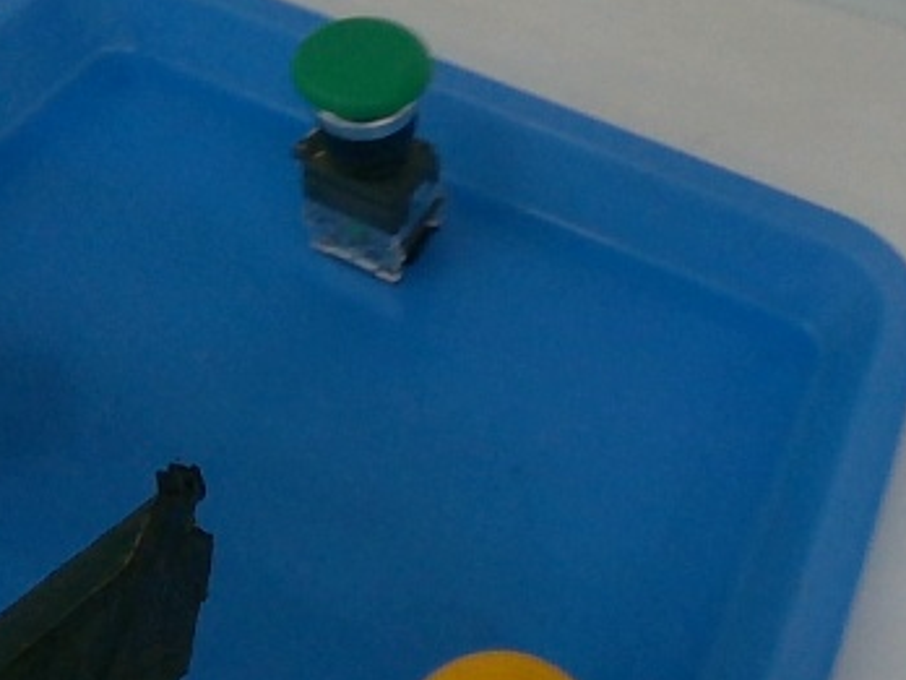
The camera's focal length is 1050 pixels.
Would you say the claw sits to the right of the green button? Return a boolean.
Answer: True
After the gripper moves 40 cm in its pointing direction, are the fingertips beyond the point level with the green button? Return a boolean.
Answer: True
